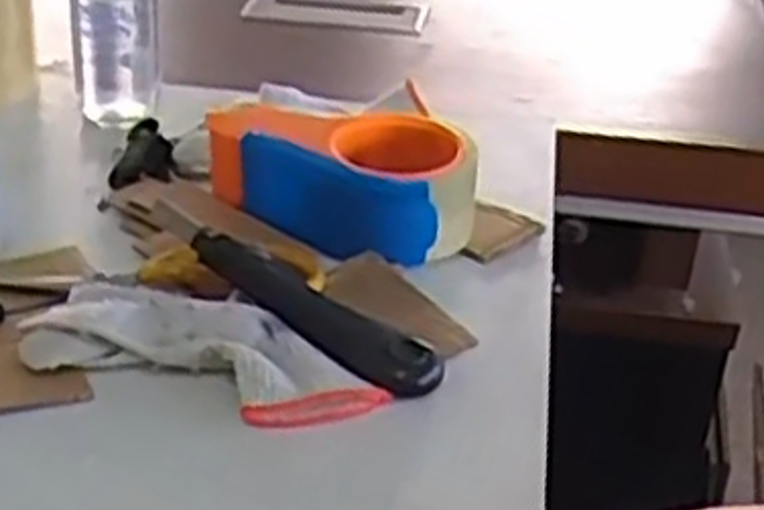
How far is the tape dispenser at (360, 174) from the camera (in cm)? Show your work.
Edge pixels: (210, 178), (476, 193)
True size ≈ 15.6 cm
Size in pixels = √((476 - 210)² + (193 - 178)²) = 266 px
Focal length ≈ 1300 px
Depth = focal length · true size / size in pixels = 1300 · 15.6 / 266 = 76.2 cm
